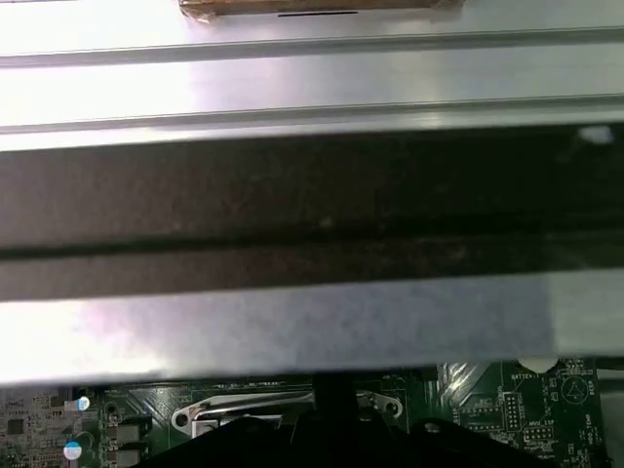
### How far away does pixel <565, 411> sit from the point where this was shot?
It's roughly 0.174 m from the lens.

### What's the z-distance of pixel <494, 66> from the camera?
Its depth is about 0.215 m.

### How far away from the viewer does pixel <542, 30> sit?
About 0.217 m.

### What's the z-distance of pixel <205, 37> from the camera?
It's roughly 0.212 m from the lens.

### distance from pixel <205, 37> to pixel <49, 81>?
It comes to 0.089 m.

